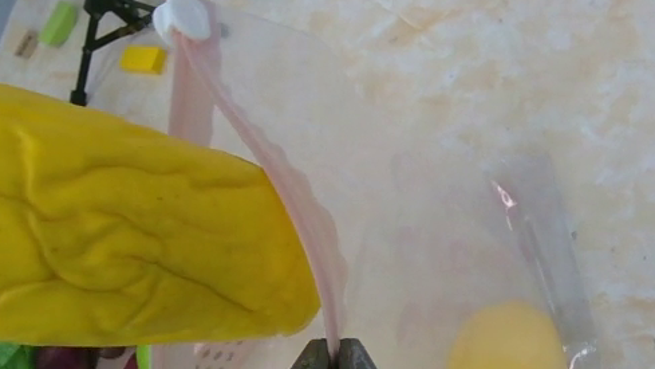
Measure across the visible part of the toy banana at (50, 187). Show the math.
True span ~ 4.5 cm
Edge pixels: (14, 341), (71, 105)
Span in pixels = sqrt((71 - 14)**2 + (341 - 105)**2) = 243 px
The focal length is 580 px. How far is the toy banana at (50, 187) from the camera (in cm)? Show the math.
Depth = focal length * true span / span in pixels = 580 * 4.5 / 243 = 10.7 cm
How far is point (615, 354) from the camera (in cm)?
35.8
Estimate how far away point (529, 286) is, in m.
0.389
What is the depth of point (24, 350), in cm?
43.3
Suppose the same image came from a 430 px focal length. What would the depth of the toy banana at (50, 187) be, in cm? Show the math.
Depth = focal length * true span / span in pixels = 430 * 4.5 / 243 = 8.0 cm
